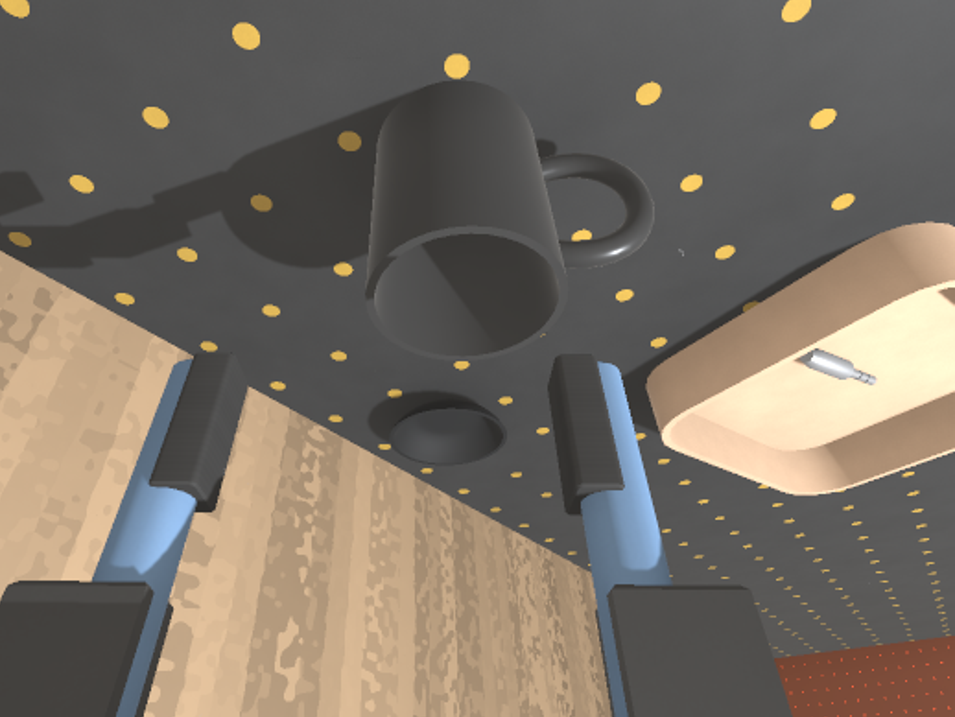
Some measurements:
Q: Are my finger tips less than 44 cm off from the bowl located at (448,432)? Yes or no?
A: Yes.
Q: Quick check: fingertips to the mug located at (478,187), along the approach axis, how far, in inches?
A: 2.7 in more.
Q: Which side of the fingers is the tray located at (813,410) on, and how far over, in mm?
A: My estimate is 283 mm right.
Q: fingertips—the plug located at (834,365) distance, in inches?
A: 13.3 in, roughly.
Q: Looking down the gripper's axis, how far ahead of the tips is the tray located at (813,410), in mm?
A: 145 mm or so.
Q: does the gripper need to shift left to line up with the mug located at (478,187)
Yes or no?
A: No.
